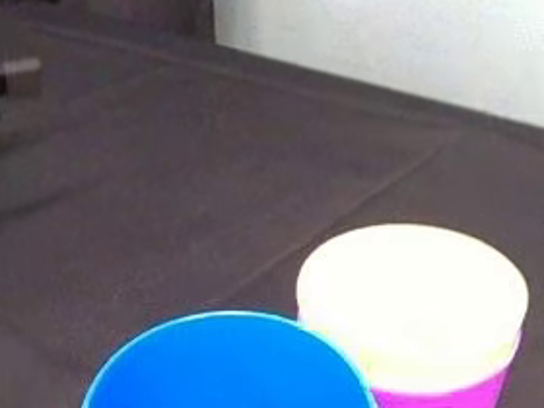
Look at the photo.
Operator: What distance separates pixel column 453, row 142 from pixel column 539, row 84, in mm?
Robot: 341 mm
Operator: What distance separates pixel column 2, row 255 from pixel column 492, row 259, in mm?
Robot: 281 mm
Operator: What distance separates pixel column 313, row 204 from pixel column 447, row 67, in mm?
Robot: 479 mm
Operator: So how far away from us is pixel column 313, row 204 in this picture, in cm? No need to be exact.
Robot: 45 cm
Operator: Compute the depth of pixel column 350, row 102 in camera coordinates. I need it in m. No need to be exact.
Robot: 0.58 m
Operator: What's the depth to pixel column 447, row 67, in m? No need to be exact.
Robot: 0.88 m
